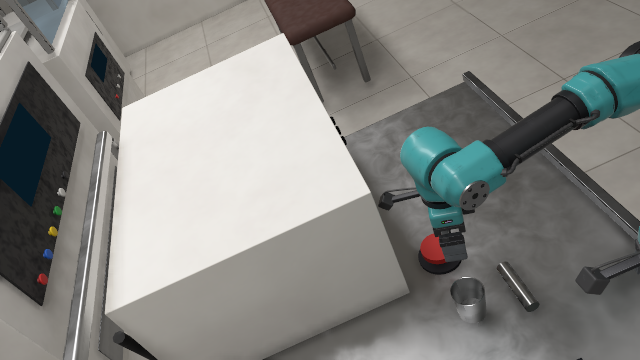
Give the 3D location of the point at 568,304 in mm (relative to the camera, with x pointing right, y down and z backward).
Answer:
(438, 219, -886)

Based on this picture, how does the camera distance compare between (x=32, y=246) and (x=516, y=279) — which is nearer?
(x=516, y=279)

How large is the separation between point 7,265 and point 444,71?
241.3 centimetres

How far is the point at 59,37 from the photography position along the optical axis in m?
2.95

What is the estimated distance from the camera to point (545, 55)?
9.094ft

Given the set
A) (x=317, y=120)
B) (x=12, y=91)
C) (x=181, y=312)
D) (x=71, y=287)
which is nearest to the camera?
(x=181, y=312)

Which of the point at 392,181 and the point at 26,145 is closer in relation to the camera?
the point at 392,181

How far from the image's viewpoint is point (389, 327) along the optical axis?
0.97 meters

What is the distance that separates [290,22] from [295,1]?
26.4cm

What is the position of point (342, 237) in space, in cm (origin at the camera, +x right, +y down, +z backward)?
(3.9, 9.8, -86.1)

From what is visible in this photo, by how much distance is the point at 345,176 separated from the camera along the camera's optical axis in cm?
86.2

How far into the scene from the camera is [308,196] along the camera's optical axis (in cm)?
85.8

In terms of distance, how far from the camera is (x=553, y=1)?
10.220 feet

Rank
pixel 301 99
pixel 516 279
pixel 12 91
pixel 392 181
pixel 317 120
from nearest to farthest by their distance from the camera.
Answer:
pixel 516 279, pixel 317 120, pixel 301 99, pixel 392 181, pixel 12 91

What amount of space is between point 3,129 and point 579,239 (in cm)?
179.5

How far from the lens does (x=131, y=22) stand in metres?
4.74

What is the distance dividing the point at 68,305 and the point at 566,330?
1505 millimetres

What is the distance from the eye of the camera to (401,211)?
116.8 cm

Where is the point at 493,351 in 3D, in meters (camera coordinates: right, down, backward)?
(0.301, 0.297, -0.872)

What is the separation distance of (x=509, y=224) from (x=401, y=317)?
0.30 meters

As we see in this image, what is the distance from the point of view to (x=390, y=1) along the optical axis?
385.6 cm

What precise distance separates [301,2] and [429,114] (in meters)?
1.87

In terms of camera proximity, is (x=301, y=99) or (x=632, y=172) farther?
(x=632, y=172)
